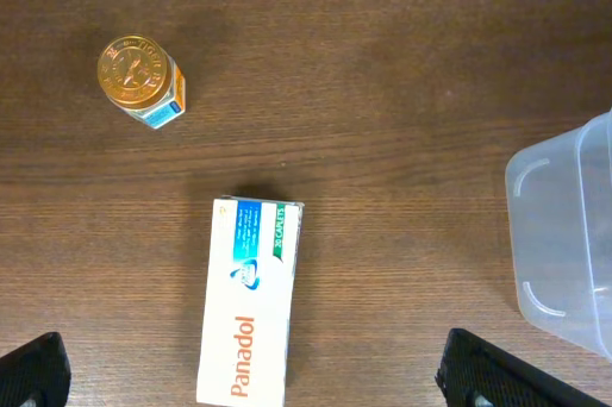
Operator: whats the distance to the gold lid near [141, 77] from the gripper fingers
A rough figure will do. Reply in plain English.
Robot: It's 0.17 metres.
